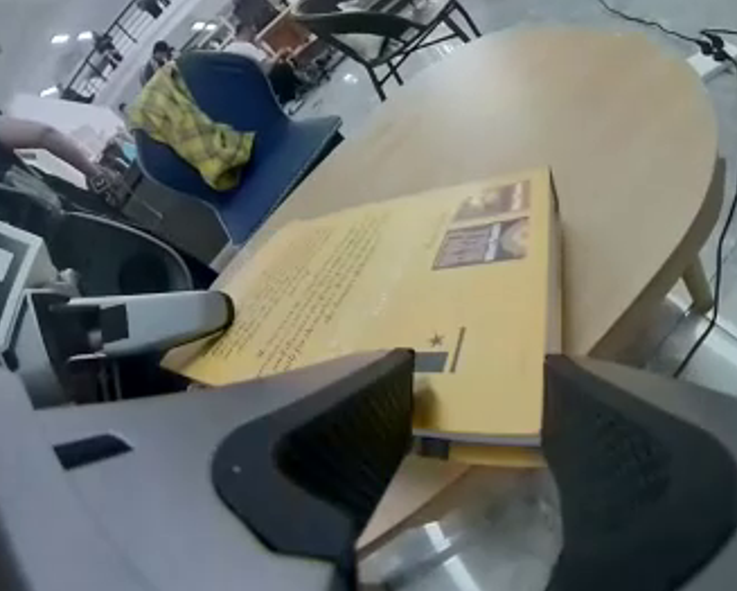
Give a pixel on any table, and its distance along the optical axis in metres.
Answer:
(598, 125), 0.188 m
